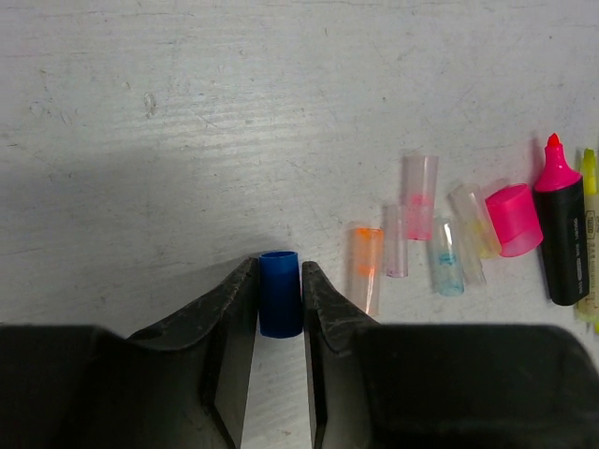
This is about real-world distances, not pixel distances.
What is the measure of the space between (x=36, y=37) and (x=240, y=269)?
10.0 centimetres

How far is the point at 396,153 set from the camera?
17.0 centimetres

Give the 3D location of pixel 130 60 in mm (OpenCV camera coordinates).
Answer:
(-57, -59, 127)

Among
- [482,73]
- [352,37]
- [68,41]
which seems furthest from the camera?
[482,73]

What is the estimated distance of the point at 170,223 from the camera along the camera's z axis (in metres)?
0.139

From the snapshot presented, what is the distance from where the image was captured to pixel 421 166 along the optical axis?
167 mm

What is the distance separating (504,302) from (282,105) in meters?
0.166

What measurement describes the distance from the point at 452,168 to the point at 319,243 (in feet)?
0.260

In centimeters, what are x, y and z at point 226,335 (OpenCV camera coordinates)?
(-1.6, 2.7, 9.1)

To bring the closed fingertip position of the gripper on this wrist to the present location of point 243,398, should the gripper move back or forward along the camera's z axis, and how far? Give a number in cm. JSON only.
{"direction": "back", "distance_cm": 2.8}

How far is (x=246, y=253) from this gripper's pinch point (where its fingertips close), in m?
0.015

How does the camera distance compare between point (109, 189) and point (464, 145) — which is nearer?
point (109, 189)

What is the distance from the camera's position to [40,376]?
32 mm

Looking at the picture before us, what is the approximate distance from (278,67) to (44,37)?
0.080 meters

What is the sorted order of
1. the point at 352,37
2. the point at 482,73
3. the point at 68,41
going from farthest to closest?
the point at 482,73
the point at 352,37
the point at 68,41

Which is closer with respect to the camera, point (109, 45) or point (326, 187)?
point (109, 45)

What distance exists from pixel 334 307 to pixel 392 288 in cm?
9.3

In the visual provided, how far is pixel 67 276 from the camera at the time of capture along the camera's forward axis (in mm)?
129

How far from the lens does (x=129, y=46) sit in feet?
0.415

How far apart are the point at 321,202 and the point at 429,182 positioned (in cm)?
5.1

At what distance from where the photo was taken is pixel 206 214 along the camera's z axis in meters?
0.143

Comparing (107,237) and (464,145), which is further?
(464,145)

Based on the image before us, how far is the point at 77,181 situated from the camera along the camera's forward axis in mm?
126

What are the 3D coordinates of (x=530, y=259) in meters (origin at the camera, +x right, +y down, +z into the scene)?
(0.137, 0.018, 0.210)

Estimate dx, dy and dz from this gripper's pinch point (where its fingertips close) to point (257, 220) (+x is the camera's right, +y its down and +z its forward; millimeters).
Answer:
(-9, -20, 1)

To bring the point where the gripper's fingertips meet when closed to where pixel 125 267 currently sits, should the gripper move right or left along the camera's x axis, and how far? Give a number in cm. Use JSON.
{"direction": "left", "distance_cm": 5.6}

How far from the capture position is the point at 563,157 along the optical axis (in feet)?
0.628
